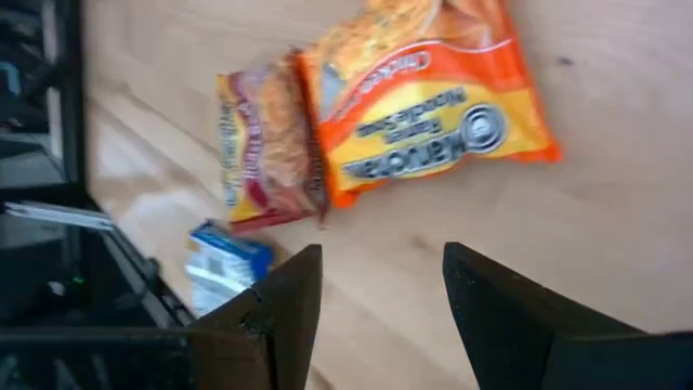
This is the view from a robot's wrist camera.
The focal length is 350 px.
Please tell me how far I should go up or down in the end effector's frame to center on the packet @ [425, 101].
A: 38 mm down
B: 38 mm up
B
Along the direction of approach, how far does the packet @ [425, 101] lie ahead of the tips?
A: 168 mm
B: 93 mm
B
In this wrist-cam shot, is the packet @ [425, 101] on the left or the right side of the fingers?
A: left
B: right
B
